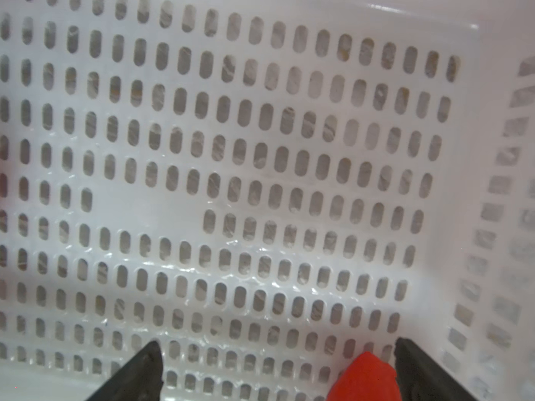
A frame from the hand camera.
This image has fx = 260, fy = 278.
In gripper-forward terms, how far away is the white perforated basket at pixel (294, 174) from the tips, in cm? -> About 5.7 centimeters.
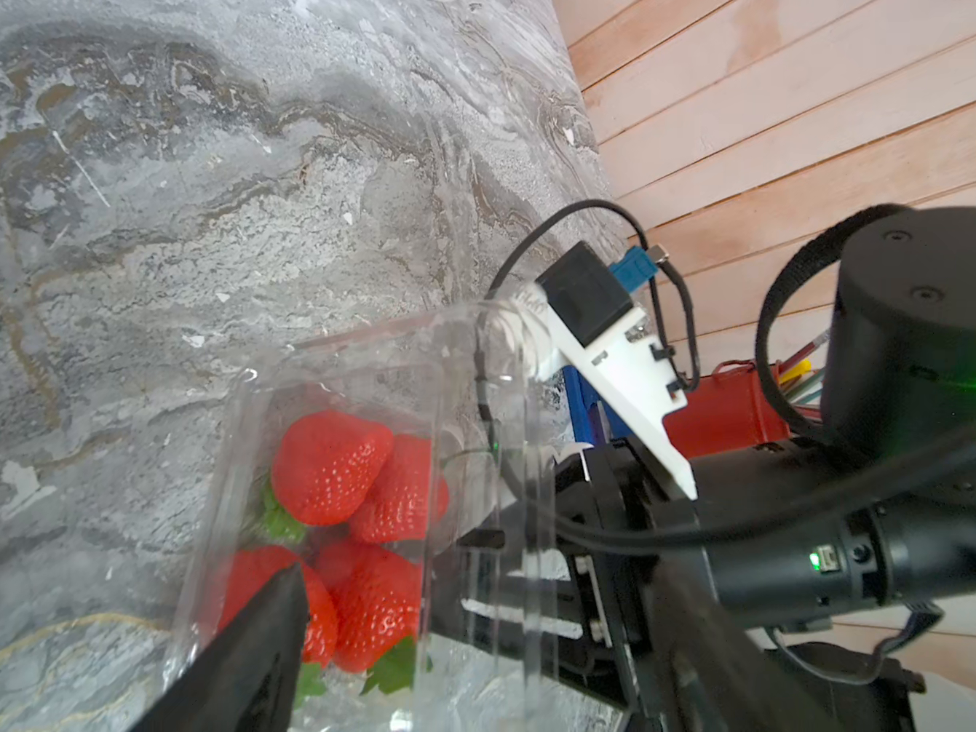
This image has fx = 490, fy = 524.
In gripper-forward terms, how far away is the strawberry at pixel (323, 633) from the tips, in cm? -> About 3.3 centimeters.
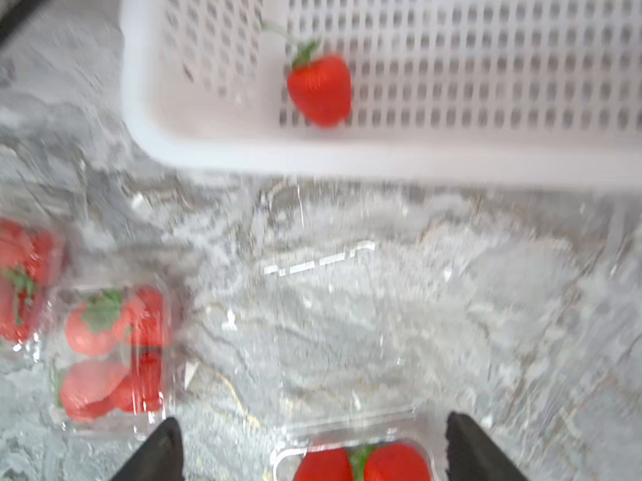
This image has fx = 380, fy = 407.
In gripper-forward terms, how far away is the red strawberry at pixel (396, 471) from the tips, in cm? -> About 7.8 centimeters.
